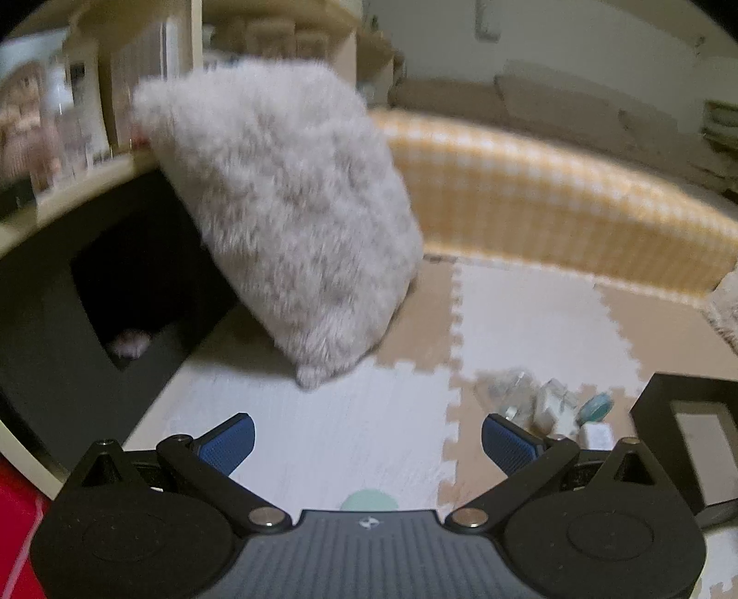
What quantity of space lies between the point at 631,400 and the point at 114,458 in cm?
49.2

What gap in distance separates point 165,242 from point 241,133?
0.218 m

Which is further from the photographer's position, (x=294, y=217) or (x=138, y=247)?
(x=138, y=247)

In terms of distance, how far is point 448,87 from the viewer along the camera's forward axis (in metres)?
1.300

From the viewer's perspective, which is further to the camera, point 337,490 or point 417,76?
point 417,76

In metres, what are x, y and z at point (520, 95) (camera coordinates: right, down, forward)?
(0.745, -1.169, 1.243)

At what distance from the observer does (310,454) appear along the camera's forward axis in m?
0.307

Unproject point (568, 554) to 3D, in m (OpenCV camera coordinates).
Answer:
(0.035, 0.038, 0.044)

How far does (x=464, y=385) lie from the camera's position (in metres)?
0.375

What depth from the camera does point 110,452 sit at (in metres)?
0.074

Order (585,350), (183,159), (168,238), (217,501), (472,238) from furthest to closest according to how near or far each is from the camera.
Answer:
(472,238), (585,350), (168,238), (183,159), (217,501)

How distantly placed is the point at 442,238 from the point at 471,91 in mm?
1247

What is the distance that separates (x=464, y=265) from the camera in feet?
1.968

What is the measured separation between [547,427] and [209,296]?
1.442 feet

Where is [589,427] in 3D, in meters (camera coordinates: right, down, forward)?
(0.229, 0.094, 0.292)

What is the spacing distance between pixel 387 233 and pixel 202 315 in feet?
0.862

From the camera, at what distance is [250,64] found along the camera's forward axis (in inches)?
10.75

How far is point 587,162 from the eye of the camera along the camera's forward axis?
1.452 feet

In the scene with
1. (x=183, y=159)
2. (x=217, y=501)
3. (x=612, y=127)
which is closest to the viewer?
(x=217, y=501)

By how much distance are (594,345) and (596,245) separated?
218 mm

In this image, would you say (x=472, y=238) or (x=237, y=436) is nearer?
(x=237, y=436)

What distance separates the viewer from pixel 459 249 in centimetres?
61.0

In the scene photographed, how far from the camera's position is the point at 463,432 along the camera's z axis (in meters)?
0.327
